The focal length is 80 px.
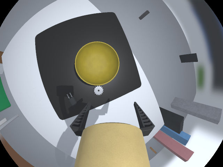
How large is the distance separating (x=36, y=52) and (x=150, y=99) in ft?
1.99

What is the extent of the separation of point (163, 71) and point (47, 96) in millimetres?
1940

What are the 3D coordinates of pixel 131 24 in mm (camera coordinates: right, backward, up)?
(393, -1155, 1145)

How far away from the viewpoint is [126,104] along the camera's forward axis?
1.106 feet

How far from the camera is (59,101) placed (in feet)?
0.82

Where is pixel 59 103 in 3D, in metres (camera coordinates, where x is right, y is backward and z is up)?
(-0.207, -0.251, -0.079)

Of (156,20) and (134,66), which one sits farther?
(156,20)

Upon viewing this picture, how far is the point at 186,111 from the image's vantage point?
47.20 inches

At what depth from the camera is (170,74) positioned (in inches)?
62.74

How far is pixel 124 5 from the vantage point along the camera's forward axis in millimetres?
1065

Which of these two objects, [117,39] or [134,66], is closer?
[117,39]

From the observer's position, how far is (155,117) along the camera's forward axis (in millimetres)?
416

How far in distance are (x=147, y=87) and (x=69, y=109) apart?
1.213 feet

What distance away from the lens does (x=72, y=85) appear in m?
0.26

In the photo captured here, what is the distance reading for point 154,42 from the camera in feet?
4.41

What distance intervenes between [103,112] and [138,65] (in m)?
0.26

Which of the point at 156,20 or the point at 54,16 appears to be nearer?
the point at 54,16
